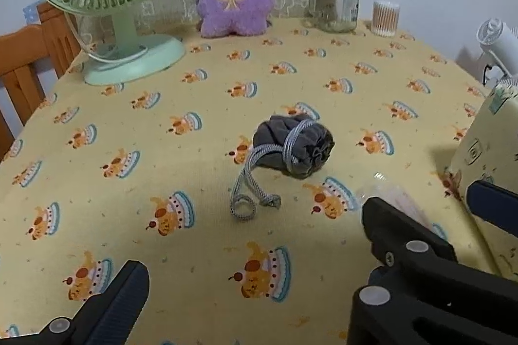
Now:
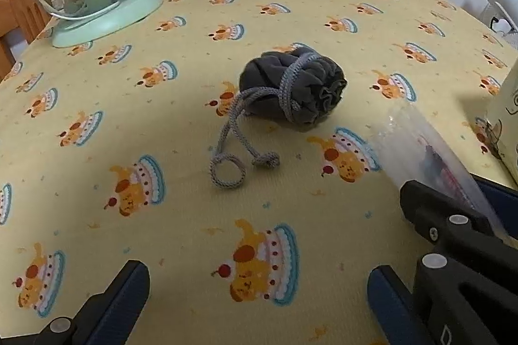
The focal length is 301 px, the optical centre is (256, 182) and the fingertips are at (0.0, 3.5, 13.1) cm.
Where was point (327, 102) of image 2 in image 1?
[318, 159]
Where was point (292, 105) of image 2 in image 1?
[292, 160]
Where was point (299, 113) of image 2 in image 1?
[297, 166]
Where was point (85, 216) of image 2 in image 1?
[130, 233]
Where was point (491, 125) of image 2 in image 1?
[453, 174]
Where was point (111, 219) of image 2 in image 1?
[152, 237]
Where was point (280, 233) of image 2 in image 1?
[278, 252]
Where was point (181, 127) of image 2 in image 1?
[207, 171]
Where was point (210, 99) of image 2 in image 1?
[229, 150]
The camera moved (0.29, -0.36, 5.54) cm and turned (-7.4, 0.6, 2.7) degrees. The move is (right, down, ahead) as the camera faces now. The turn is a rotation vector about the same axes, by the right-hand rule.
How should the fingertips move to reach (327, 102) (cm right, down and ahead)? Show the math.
Match in image 1: (318, 159)
Lens distortion: too large to triangulate
Estimated depth ≈ 15.5 cm
Right of the camera ≈ 3.8 cm
Down from the camera ≈ -4.3 cm
Offset = (right, down, depth) - fingertips = (3.8, -4.3, 15.5) - (0.0, 3.5, 13.1) = (3.8, -7.8, 2.4) cm
Between the fingers? no
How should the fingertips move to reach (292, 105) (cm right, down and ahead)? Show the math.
Match in image 1: (292, 160)
Lens distortion: too large to triangulate
Estimated depth ≈ 15.8 cm
Right of the camera = (x - centre x) * depth / focal length = (292 - 256) * 15.8 / 301 = 1.9 cm
Down from the camera = (y - centre y) * depth / focal length = (105 - 182) * 15.8 / 301 = -4.0 cm
Offset = (right, down, depth) - fingertips = (1.9, -4.0, 15.8) - (0.0, 3.5, 13.1) = (1.9, -7.5, 2.7) cm
Between the fingers? no
